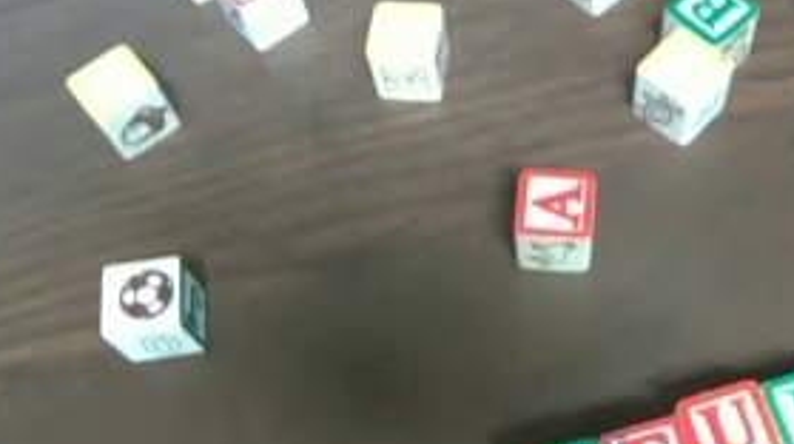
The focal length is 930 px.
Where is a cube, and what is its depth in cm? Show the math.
Position in the image: (152, 300)
Endpoints: (101, 308), (206, 308)
Apparent size = 206 - 101 = 105 px
Real size ≈ 3.8 cm
Distance = focal length · real size / apparent size = 930 · 3.8 / 105 = 33.7 cm
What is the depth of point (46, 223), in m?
0.400
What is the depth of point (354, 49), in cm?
43.0
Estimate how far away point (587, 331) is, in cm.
36.9
